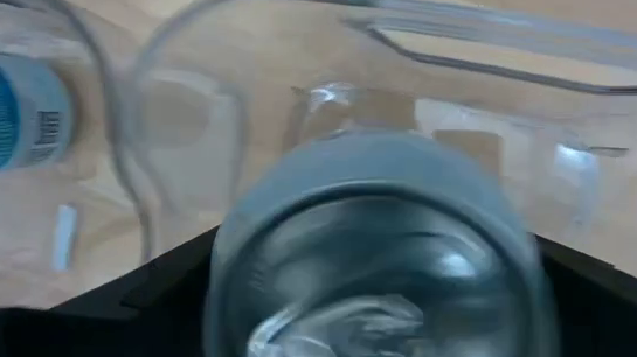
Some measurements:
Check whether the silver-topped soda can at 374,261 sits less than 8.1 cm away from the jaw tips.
yes

